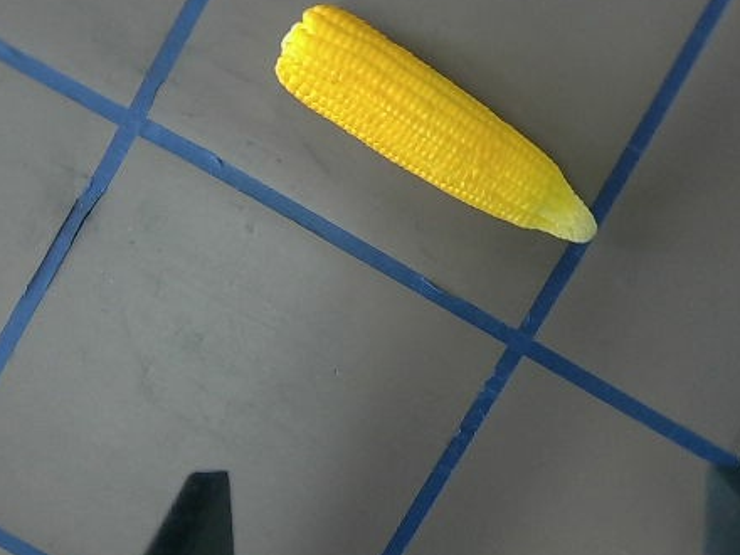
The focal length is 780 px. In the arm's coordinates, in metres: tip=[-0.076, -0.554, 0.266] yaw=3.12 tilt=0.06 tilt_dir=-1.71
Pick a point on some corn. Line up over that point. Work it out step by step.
Corn: at (338, 64)
Going straight down, the gripper lands at: (421, 291)
Error right in the image ≈ -0.039 m
Error up in the image ≈ 0.115 m
Image right, in the arm's axes = (cos(yaw), sin(yaw)) = (cos(3.12), sin(3.12)) = (-1.000, 0.022)
Image up, in the arm's axes = (-sin(yaw), cos(yaw)) = (-0.022, -1.000)
Move = error right * image right + error up * image up = -0.039 * (-1.000, 0.022) + 0.115 * (-0.022, -1.000) = (0.036, -0.116) m
Target = tip + move = (-0.076, -0.554) + (0.036, -0.116) = (-0.040, -0.670) m
Length of the move = sqrt(0.036^2 + (-0.116)^2) = 0.121 m
Lined up to begin with (within 0.02 m)? 0.121 >= 0.02, so no
